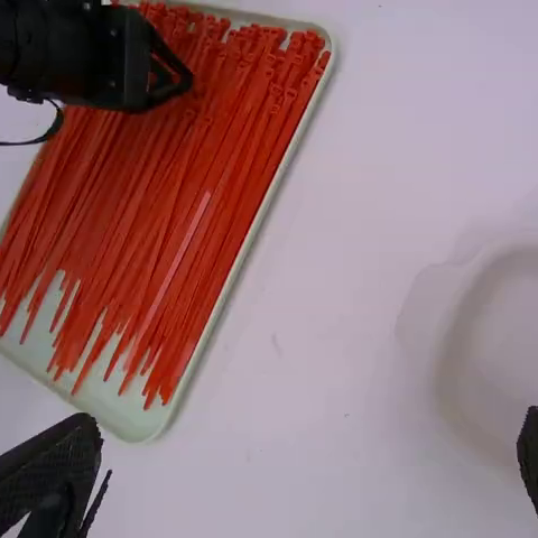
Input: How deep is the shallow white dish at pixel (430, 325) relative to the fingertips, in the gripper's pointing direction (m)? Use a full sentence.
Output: The approach-axis offset between the TCP and the shallow white dish at pixel (430, 325) is 0.150 m.
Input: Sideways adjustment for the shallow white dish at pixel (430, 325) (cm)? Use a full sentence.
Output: To be in line with the shallow white dish at pixel (430, 325), the fingertips should slide 7.1 cm to the right.
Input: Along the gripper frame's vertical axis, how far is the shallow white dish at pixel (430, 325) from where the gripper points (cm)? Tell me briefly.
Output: You'd move 6.8 cm down.
